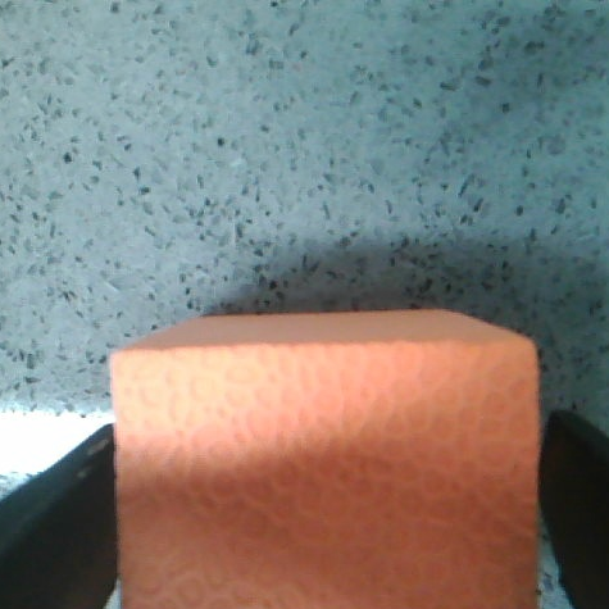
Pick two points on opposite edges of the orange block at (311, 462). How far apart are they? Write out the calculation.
Physical span ≈ 5.9 cm
Endpoints: (117, 462), (536, 462)
Apparent span = 536 - 117 = 419 px
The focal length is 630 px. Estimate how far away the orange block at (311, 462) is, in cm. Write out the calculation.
Distance from the camera = focal length × physical span / apparent span = 630 × 5.9 / 419 = 8.9 cm
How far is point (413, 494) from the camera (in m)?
0.089
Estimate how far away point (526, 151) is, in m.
0.150
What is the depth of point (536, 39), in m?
0.150
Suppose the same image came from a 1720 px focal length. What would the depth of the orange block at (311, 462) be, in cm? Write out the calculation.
Distance from the camera = focal length × physical span / apparent span = 1720 × 5.9 / 419 = 24.2 cm
